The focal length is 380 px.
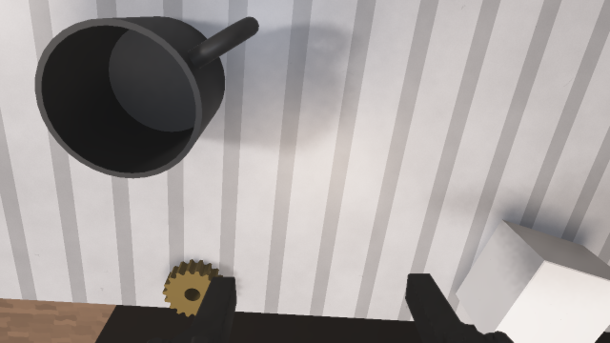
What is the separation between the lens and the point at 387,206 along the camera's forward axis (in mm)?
307

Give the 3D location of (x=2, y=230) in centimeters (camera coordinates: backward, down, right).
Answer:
(-29.9, 4.6, -23.7)

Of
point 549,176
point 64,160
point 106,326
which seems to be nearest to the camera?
point 64,160

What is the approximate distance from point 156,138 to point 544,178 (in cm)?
29.6

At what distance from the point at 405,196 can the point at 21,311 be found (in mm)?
1241

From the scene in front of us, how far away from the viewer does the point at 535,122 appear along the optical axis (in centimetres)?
28.5

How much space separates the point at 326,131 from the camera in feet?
0.919

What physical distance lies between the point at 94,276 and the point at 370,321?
0.581m

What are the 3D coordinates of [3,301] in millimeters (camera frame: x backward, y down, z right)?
(-1068, 362, -845)

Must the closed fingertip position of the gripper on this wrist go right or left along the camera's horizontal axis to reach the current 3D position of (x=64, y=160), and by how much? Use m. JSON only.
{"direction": "left", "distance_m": 0.184}

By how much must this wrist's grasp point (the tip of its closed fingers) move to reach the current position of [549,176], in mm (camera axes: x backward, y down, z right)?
(-138, -47, 187)

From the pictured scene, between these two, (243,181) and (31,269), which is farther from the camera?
(31,269)

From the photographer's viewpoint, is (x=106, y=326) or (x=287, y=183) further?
(x=106, y=326)

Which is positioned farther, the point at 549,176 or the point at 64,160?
the point at 549,176

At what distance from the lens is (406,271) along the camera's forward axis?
1.092ft

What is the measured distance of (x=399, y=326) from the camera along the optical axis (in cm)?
76.1

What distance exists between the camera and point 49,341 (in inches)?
44.59

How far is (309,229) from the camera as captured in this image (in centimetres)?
31.2

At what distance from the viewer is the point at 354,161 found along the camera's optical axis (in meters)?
0.290

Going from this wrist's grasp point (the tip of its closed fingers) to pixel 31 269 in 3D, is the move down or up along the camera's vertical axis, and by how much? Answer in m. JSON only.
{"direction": "down", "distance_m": 0.030}

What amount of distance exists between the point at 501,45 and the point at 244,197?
0.214 metres

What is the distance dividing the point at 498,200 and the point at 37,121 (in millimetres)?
352

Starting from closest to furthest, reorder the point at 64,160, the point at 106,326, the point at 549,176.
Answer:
the point at 64,160, the point at 549,176, the point at 106,326

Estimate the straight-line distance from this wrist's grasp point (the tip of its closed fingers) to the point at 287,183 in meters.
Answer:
0.137

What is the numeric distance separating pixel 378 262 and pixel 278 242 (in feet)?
0.290

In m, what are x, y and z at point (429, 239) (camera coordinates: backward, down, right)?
(-0.321, 0.057, 0.105)

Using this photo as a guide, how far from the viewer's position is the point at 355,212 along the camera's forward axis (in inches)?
12.12
